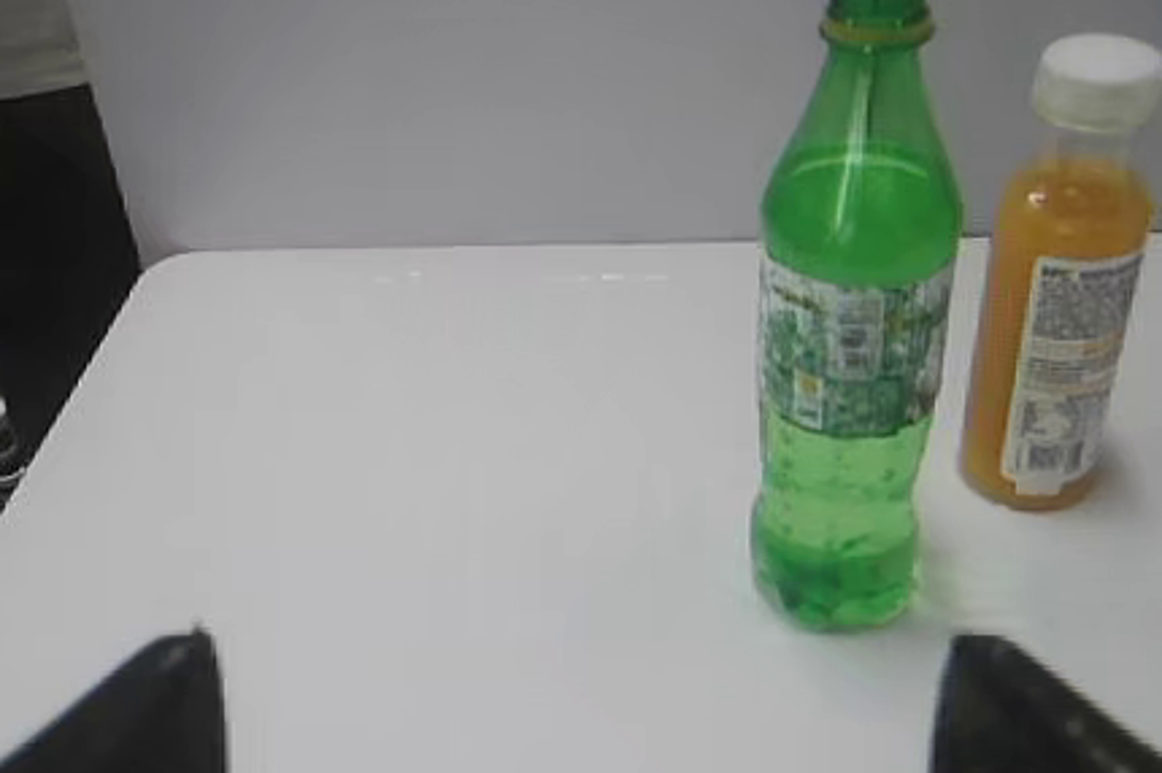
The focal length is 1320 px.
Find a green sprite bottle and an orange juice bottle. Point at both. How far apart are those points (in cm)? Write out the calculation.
Green sprite bottle: at (860, 204), depth ≈ 38.7 cm
Orange juice bottle: at (1076, 209), depth ≈ 46.1 cm
Offset across the image ≈ 9.2 cm
Depth offset = 46.1 − 38.7 = 7.4 cm
Distance = √(offset across the image² + depth offset²) = √(9.2² + 7.4²) = 11.8 cm
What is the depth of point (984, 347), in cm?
50.9
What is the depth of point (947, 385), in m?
0.599
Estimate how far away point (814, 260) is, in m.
0.398
